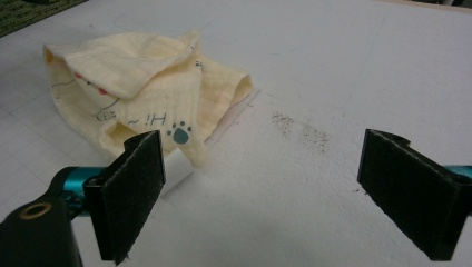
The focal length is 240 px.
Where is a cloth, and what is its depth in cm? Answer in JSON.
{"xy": [136, 82], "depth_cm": 17.5}
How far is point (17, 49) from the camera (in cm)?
31.9
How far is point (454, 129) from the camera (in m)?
0.184
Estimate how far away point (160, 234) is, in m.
0.145
